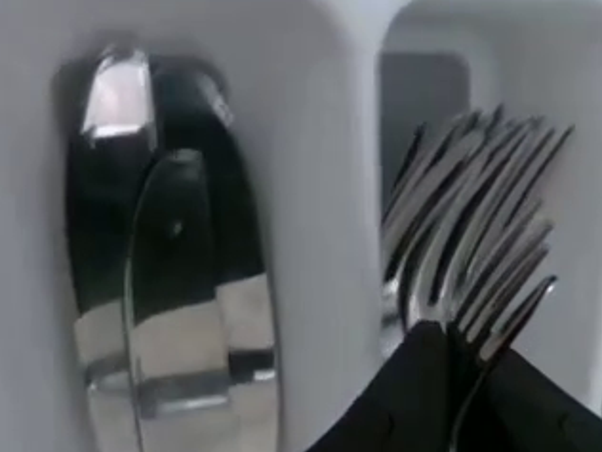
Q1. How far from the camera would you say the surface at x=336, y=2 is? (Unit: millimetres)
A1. ~91 mm

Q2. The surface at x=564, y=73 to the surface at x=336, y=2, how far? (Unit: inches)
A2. ~2.0 in

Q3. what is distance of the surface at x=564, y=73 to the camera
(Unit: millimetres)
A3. ~115 mm

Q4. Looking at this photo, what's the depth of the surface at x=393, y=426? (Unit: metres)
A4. ~0.066 m

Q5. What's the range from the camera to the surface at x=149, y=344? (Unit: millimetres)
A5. ~122 mm

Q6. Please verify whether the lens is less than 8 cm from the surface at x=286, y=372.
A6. no

